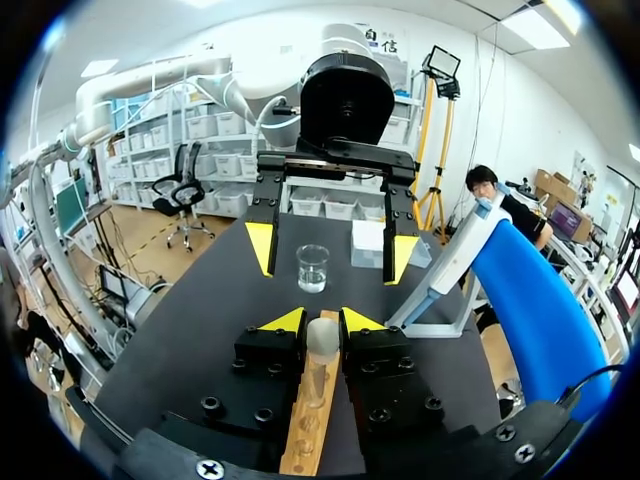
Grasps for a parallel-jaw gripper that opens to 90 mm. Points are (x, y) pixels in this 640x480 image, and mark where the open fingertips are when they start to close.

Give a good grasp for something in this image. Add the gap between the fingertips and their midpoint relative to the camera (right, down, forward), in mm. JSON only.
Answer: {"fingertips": [[292, 264], [333, 266]], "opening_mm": 84, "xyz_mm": [-23, 64, 424]}

